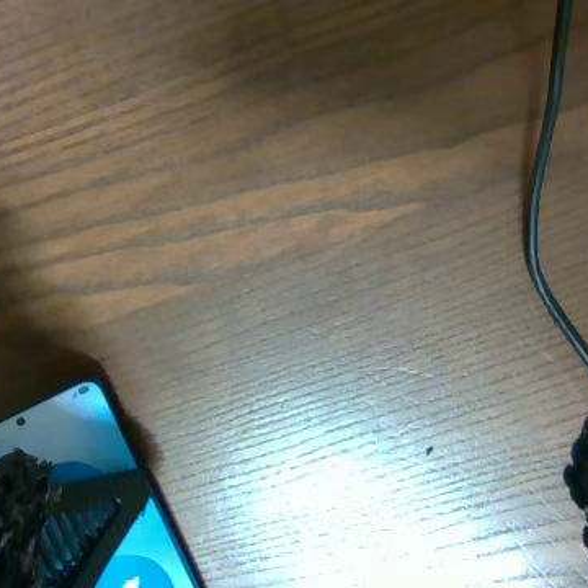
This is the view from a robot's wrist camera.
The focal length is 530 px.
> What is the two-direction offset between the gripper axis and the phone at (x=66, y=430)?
It's 9.5 centimetres left and 7.6 centimetres down in the gripper's frame.
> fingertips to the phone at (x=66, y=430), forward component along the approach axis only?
Looks like 10.7 centimetres.
